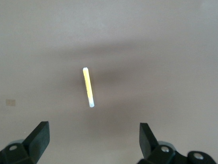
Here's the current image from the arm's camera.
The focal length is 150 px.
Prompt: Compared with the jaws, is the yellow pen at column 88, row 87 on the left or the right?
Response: left

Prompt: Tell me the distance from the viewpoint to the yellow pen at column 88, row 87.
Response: 492mm

